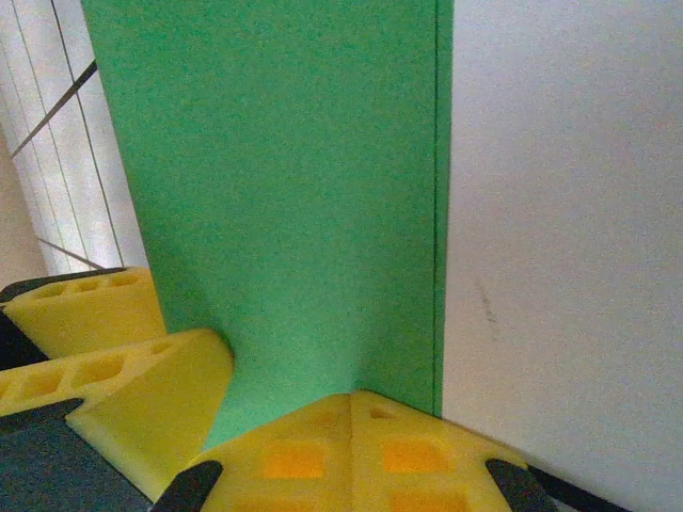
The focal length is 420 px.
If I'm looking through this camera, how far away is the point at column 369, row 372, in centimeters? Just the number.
8.6
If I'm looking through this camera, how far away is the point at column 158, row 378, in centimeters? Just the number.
9.9
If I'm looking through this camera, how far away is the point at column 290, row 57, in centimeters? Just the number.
7.5
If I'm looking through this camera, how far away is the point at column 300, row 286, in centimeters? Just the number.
9.3
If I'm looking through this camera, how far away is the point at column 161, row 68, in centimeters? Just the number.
9.8
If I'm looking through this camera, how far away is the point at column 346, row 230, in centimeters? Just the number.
7.9
